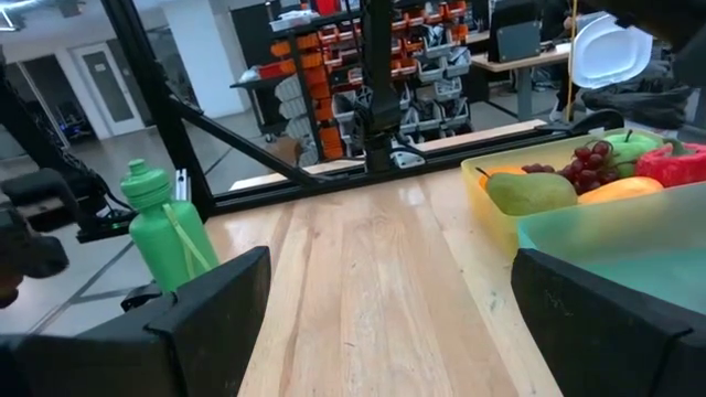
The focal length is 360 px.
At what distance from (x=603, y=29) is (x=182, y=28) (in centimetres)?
484.0

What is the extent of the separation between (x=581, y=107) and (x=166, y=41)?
4985 mm

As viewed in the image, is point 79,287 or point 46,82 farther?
point 46,82

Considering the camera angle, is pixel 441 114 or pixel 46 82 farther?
pixel 46 82

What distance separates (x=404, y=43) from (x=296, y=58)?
73.7 cm

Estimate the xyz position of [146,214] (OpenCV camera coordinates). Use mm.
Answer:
(-226, 16, 384)

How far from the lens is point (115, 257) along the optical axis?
2608mm

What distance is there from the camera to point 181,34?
4.764 m

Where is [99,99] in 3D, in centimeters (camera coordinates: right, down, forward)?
(-334.0, -130.8, 462.9)

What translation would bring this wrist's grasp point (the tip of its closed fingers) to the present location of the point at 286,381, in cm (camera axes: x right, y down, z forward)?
(-7.4, 14.9, 21.8)

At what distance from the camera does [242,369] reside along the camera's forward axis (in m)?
0.086

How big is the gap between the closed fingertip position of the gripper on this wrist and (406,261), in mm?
352

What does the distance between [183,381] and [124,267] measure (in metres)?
2.873

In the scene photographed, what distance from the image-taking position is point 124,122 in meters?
4.796

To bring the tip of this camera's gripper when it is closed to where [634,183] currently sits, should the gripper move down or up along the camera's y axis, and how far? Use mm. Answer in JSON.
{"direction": "up", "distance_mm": 36}

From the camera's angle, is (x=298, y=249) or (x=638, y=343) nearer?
(x=638, y=343)

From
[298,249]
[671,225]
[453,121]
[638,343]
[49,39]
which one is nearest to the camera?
[638,343]

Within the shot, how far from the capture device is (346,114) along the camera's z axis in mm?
2200

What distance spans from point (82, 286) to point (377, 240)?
2.616m

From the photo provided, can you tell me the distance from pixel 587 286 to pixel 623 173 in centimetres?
46.7

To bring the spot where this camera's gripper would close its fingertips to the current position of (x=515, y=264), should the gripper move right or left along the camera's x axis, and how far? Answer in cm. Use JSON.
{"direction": "right", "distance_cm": 3.7}

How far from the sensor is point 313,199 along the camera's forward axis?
0.690m

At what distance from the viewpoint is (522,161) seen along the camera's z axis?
51.3cm

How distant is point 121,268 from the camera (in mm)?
2424

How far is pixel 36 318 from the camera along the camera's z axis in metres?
2.072

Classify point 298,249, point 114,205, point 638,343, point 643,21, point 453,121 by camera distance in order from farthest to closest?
point 453,121 > point 114,205 > point 298,249 > point 643,21 > point 638,343

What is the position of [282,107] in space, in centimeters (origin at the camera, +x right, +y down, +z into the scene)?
(-53.2, -68.1, 263.8)
